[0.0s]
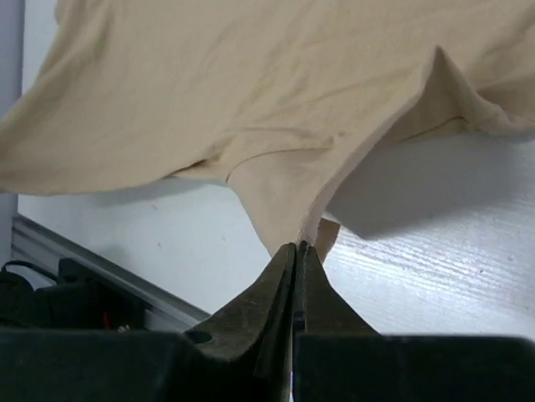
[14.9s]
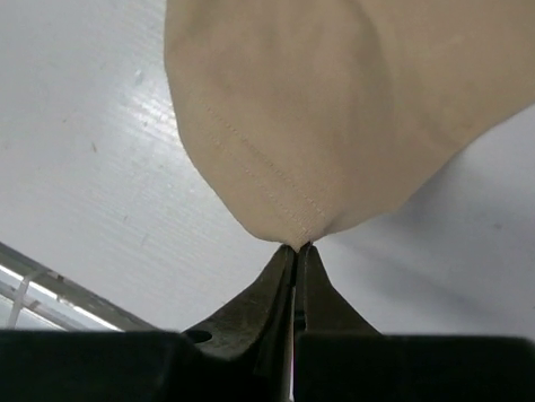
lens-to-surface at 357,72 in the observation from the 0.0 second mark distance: 304 mm.
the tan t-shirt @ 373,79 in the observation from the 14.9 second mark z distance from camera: 191 mm.
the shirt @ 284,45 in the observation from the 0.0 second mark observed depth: 350 mm.
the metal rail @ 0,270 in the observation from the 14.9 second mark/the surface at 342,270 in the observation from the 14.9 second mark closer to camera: The surface at 342,270 in the observation from the 14.9 second mark.
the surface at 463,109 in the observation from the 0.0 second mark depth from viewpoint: 235 mm.
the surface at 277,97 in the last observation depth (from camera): 202 mm.
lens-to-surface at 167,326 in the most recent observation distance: 250 mm.
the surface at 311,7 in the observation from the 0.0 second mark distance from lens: 331 mm.
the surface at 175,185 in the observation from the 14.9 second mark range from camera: 229 mm.
